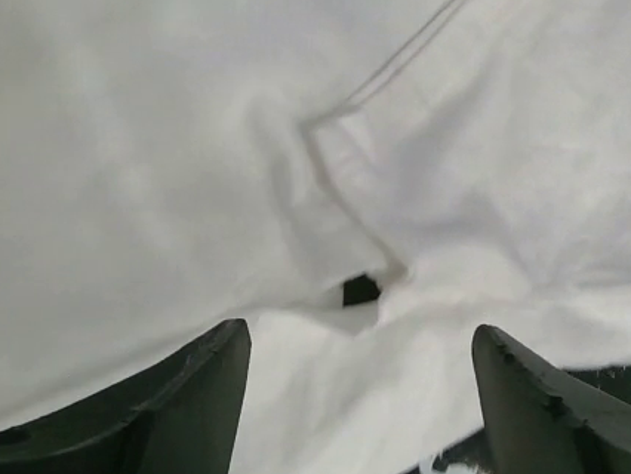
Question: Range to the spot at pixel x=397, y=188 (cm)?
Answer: 22.6

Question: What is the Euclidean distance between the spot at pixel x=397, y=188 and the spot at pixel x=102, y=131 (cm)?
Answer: 10.7

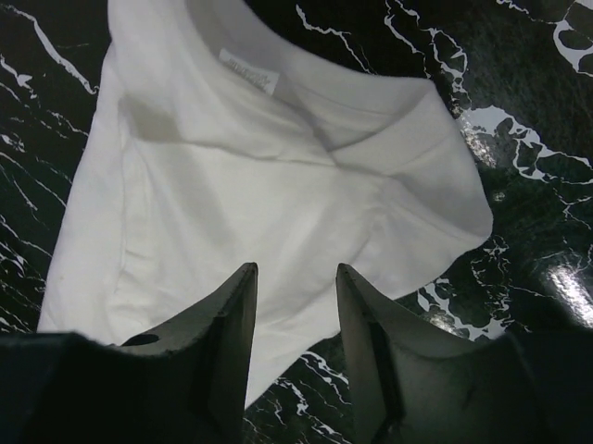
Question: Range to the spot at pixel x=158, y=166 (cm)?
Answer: 23.0

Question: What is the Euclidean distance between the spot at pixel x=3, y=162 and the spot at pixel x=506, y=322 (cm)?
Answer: 39.3

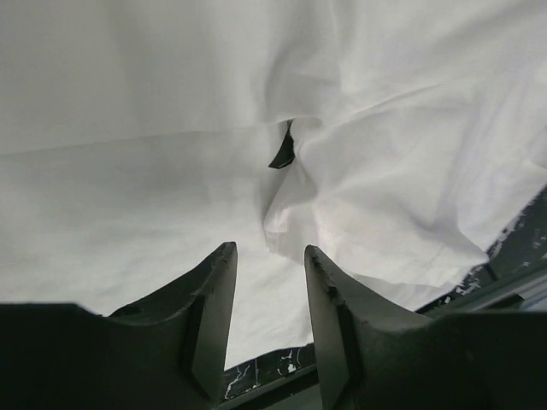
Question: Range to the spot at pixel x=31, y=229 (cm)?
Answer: 14.1

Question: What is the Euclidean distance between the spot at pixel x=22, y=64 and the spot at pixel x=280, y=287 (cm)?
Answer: 17.9

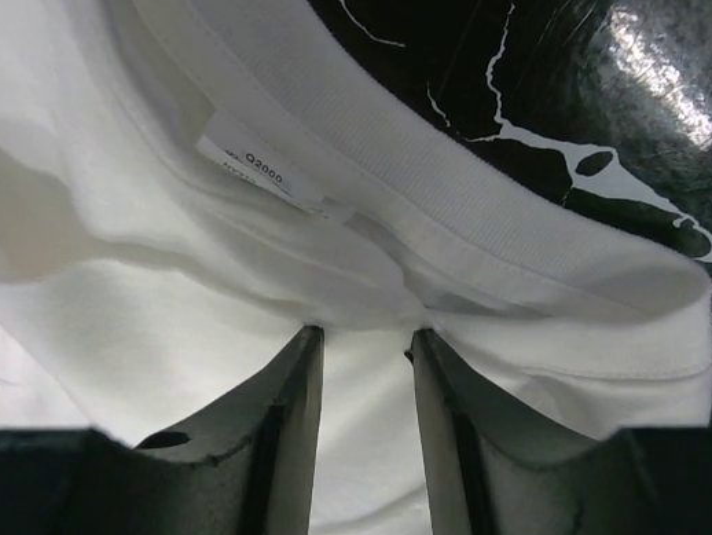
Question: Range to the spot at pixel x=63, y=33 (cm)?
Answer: 10.8

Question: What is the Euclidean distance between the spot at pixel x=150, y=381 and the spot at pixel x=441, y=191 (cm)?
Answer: 11.3

